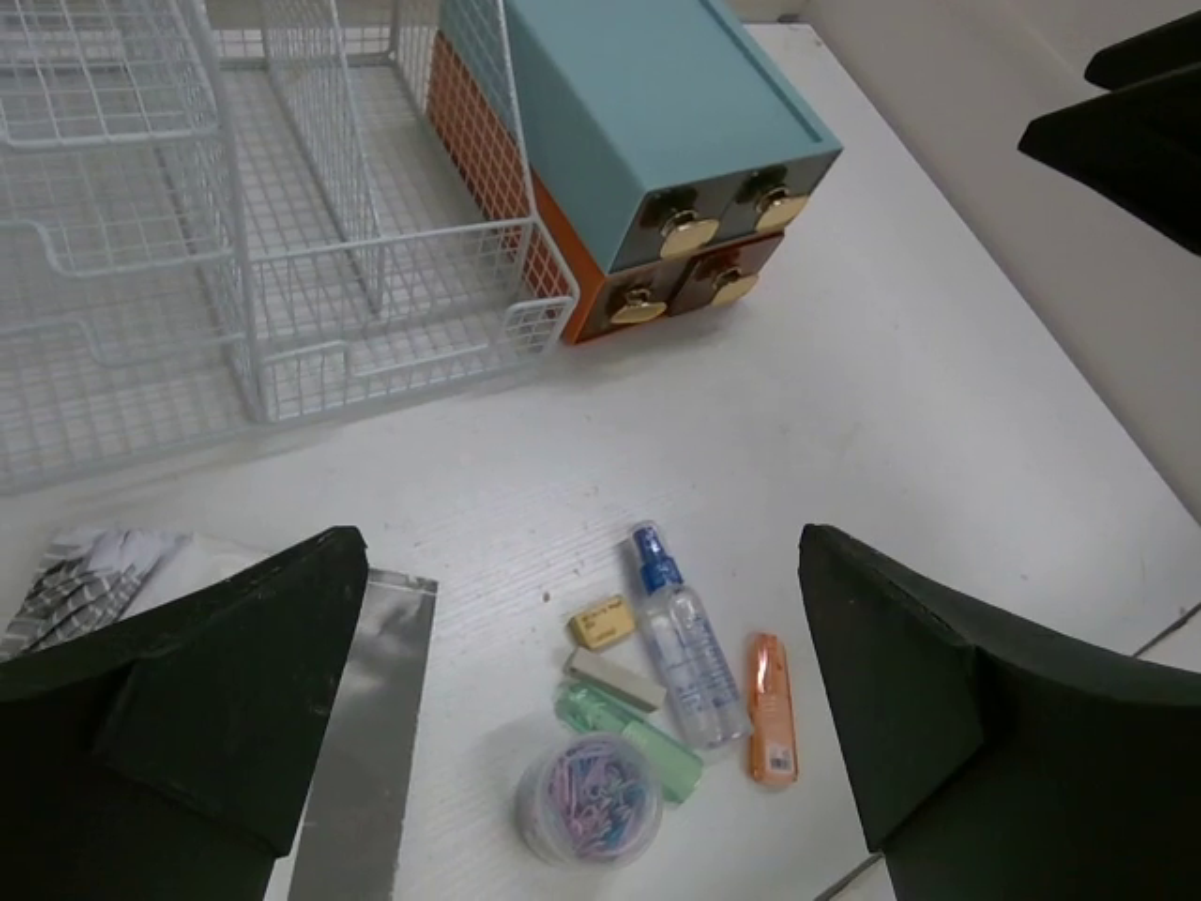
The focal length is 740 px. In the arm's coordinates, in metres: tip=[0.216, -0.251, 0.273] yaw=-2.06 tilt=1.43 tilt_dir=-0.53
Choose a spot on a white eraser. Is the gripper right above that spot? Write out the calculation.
White eraser: pixel (618, 678)
Going straight down, the gripper lands at: (435, 752)
Offset right in the picture ≈ 0.090 m
Offset up in the picture ≈ 0.039 m
Picture right, in the arm's axes = (cos(yaw), sin(yaw)) = (cos(-2.06), sin(-2.06)) = (-0.470, -0.883)
Picture up, in the arm's axes = (-sin(yaw), cos(yaw)) = (0.883, -0.470)
Move = offset right * picture right + offset up * picture up = 0.090 * (-0.470, -0.883) + 0.039 * (0.883, -0.470) = (-0.008, -0.098) m
New position = tip + move = (0.216, -0.251) + (-0.008, -0.098) = (0.208, -0.349) m
Length of the move = sqrt((-0.008)^2 + (-0.098)^2) = 0.098 m
Lined up (within 0.02 m)? 0.098 >= 0.02, so no
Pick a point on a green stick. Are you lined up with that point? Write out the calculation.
Green stick: pixel (637, 738)
Going straight down, the gripper lands at: (435, 752)
Offset right in the picture ≈ 0.104 m
Offset up in the picture ≈ 0.010 m
Picture right, in the arm's axes = (cos(yaw), sin(yaw)) = (cos(-2.06), sin(-2.06)) = (-0.470, -0.883)
Picture up, in the arm's axes = (-sin(yaw), cos(yaw)) = (0.883, -0.470)
Move = offset right * picture right + offset up * picture up = 0.104 * (-0.470, -0.883) + 0.010 * (0.883, -0.470) = (-0.040, -0.097) m
New position = tip + move = (0.216, -0.251) + (-0.040, -0.097) = (0.176, -0.348) m
Length of the move = sqrt((-0.040)^2 + (-0.097)^2) = 0.105 m
Lined up (within 0.02 m)? 0.105 >= 0.02, so no
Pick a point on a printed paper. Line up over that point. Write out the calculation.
Printed paper: pixel (85, 584)
Going straight down, the gripper lands at: (435, 752)
Offset right in the picture ≈ -0.163 m
Offset up in the picture ≈ 0.055 m
Picture right, in the arm's axes = (cos(yaw), sin(yaw)) = (cos(-2.06), sin(-2.06)) = (-0.470, -0.883)
Picture up, in the arm's axes = (-sin(yaw), cos(yaw)) = (0.883, -0.470)
Move = offset right * picture right + offset up * picture up = -0.163 * (-0.470, -0.883) + 0.055 * (0.883, -0.470) = (0.125, 0.118) m
New position = tip + move = (0.216, -0.251) + (0.125, 0.118) = (0.341, -0.133) m
Length of the move = sqrt(0.125^2 + 0.118^2) = 0.172 m
Already lined up (within 0.02 m)? 0.172 >= 0.02, so no
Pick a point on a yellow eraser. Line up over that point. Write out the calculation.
Yellow eraser: pixel (601, 622)
Going straight down, the gripper lands at: (435, 752)
Offset right in the picture ≈ 0.082 m
Offset up in the picture ≈ 0.071 m
Picture right, in the arm's axes = (cos(yaw), sin(yaw)) = (cos(-2.06), sin(-2.06)) = (-0.470, -0.883)
Picture up, in the arm's axes = (-sin(yaw), cos(yaw)) = (0.883, -0.470)
Move = offset right * picture right + offset up * picture up = 0.082 * (-0.470, -0.883) + 0.071 * (0.883, -0.470) = (0.024, -0.106) m
New position = tip + move = (0.216, -0.251) + (0.024, -0.106) = (0.240, -0.357) m
Length of the move = sqrt(0.024^2 + (-0.106)^2) = 0.109 m
Already lined up (within 0.02 m)? 0.109 >= 0.02, so no
